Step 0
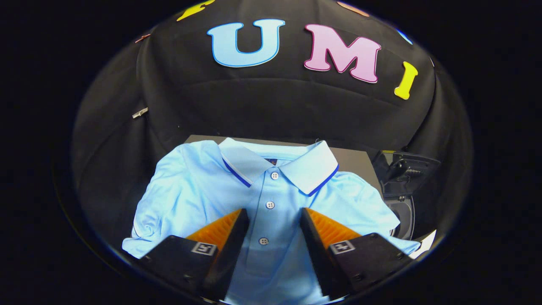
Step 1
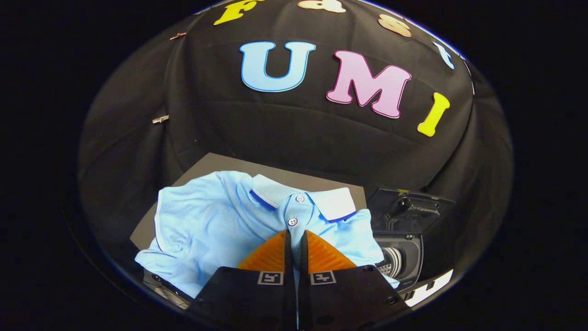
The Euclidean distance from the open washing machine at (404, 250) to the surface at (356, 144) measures 61.3 centimeters.
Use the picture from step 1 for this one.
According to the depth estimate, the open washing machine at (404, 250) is 41.0 centimeters from the camera.
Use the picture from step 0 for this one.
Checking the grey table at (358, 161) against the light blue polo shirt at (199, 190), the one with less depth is the light blue polo shirt.
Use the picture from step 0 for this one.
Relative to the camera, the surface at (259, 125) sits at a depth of 70.5 centimeters.
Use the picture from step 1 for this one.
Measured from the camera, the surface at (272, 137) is 72.4 centimeters away.
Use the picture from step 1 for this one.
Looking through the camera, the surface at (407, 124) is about 56.5 centimeters away.
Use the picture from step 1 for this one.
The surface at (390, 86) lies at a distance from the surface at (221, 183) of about 73.3 centimeters.
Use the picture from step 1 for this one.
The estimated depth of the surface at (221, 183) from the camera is 20.1 centimeters.
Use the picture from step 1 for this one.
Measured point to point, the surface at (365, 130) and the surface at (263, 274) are 72.6 centimeters apart.
